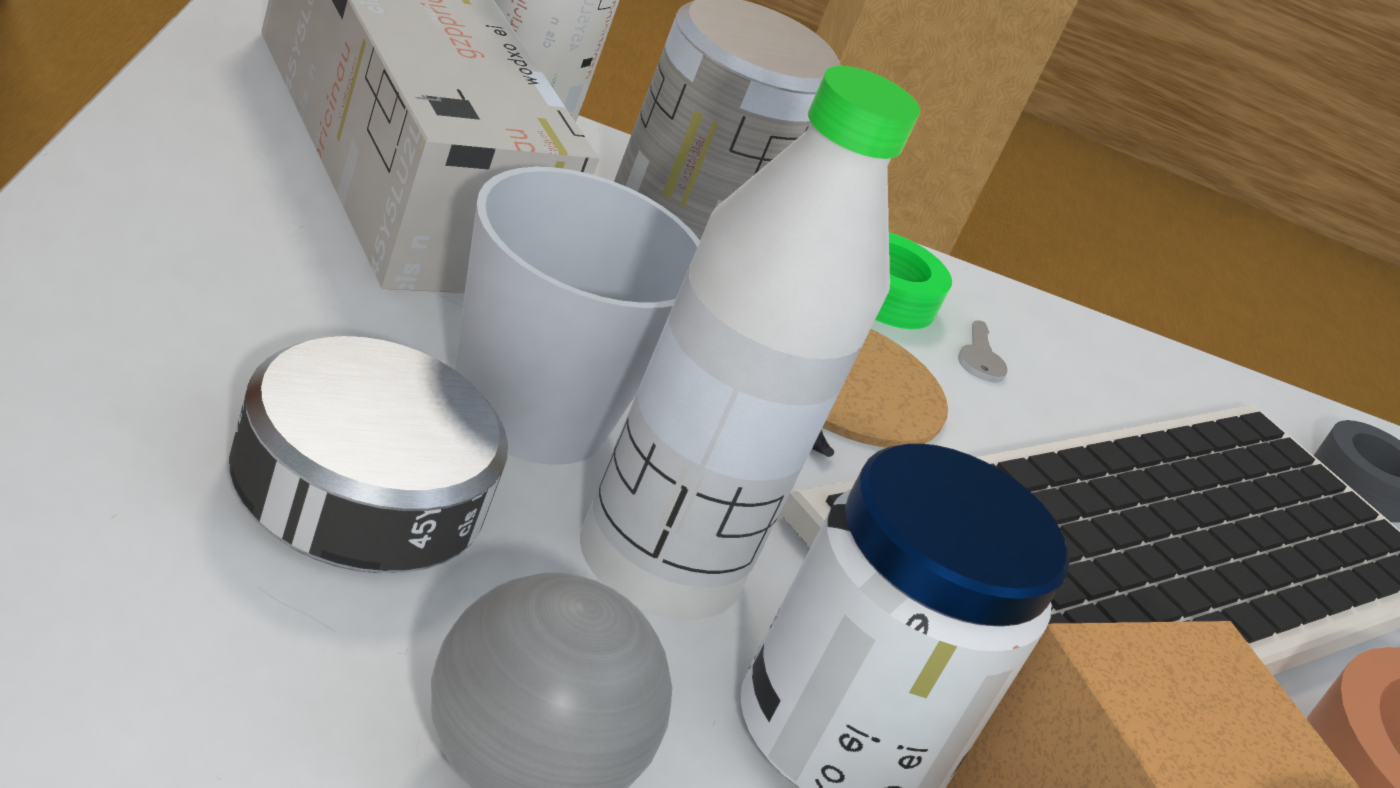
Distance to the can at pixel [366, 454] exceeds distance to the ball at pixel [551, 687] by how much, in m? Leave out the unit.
0.085
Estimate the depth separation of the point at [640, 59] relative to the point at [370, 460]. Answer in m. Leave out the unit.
2.511
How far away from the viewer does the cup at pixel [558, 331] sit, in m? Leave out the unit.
0.584
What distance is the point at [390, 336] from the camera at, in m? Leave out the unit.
0.658
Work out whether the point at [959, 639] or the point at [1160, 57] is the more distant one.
point at [1160, 57]
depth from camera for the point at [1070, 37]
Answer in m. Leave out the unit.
3.413
